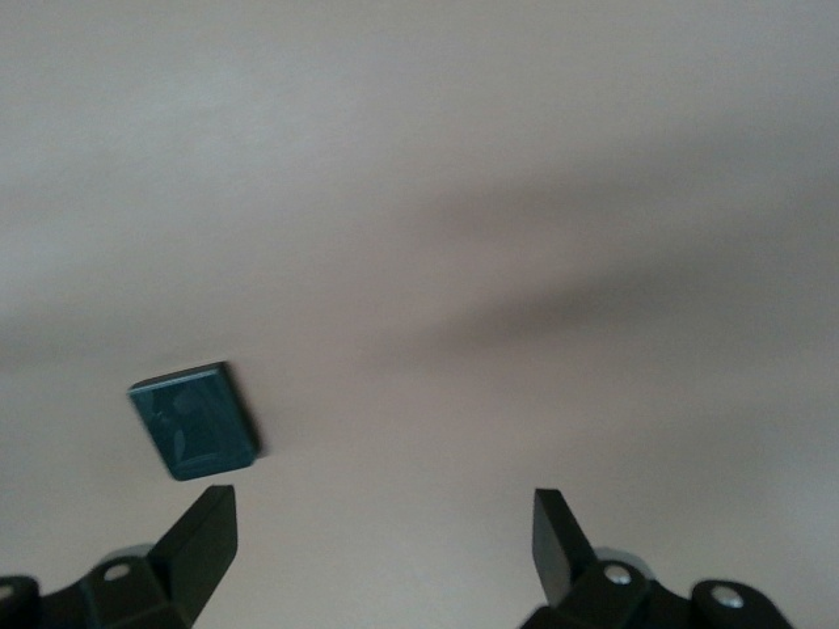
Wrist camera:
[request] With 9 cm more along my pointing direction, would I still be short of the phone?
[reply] Yep
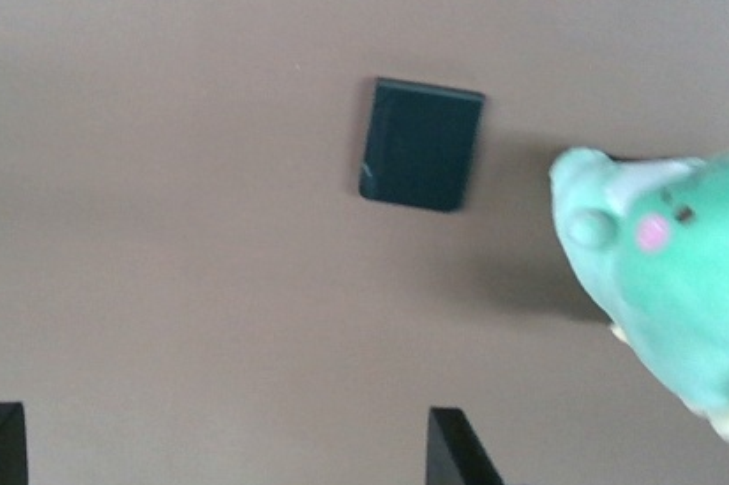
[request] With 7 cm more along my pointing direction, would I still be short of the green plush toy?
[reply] Yep
